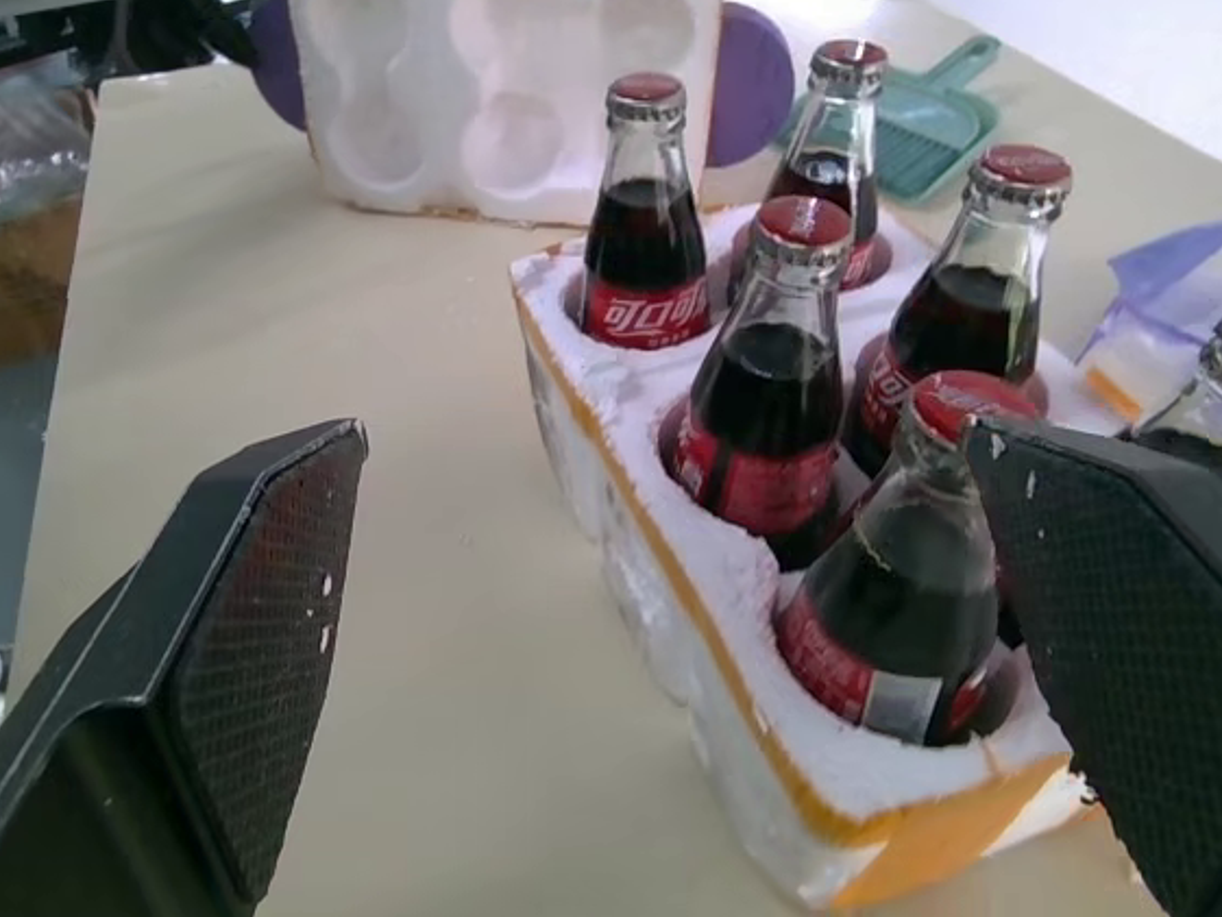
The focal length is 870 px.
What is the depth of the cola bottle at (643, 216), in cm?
30.4
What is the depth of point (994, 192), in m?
0.24
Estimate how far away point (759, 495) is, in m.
0.26
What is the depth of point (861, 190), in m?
0.34
